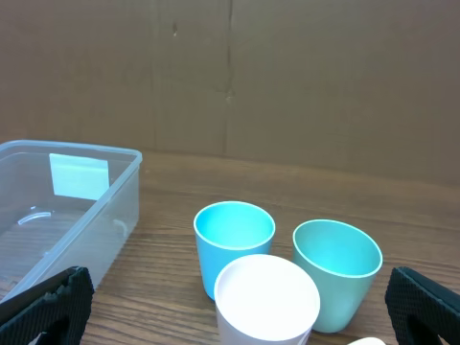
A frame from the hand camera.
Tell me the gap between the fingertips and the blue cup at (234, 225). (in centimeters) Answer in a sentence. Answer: The gap from the gripper tips to the blue cup at (234, 225) is around 24.0 cm.
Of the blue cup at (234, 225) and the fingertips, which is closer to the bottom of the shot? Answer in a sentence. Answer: The fingertips are closer to the bottom edge than the blue cup at (234, 225).
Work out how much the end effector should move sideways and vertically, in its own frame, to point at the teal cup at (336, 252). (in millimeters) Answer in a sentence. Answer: Aligning the claw with the teal cup at (336, 252) in the gripper frame takes 102 mm right and 134 mm down.
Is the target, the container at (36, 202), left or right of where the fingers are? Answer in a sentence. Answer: To reach the container at (36, 202), the hand has to go left.
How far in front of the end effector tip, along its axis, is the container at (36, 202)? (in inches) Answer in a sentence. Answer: The along-axis distance from the fingertips to the container at (36, 202) works out to 12.0 in.
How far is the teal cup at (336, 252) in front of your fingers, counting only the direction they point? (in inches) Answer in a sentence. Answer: The gripper's remaining advance to be level with the teal cup at (336, 252) is 7.1 in.
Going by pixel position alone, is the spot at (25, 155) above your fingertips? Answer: Yes.
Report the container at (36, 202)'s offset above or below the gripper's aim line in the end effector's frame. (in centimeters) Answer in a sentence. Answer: In the gripper frame, the vertical correction needed to align with the container at (36, 202) is 15.0 cm down.
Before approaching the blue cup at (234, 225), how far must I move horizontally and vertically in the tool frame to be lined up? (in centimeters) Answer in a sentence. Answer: To center the blue cup at (234, 225) on the tool axis, the gripper moves 0.2 cm left and 12.1 cm down.
